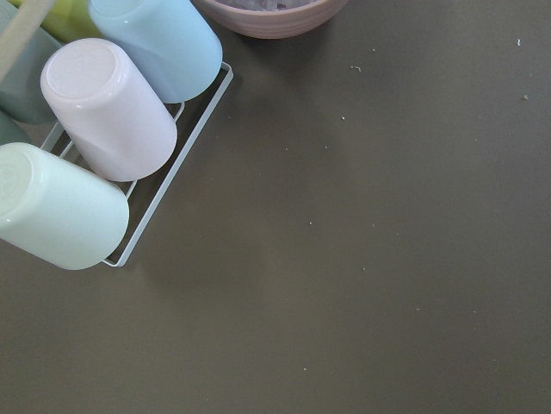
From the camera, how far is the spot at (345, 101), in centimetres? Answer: 40.3 cm
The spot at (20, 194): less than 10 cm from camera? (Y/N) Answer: N
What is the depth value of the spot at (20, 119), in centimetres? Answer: 32.3 cm
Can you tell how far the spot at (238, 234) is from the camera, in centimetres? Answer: 38.9 cm
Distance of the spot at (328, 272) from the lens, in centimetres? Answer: 37.9 cm
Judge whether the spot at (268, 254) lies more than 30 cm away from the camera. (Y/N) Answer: Y
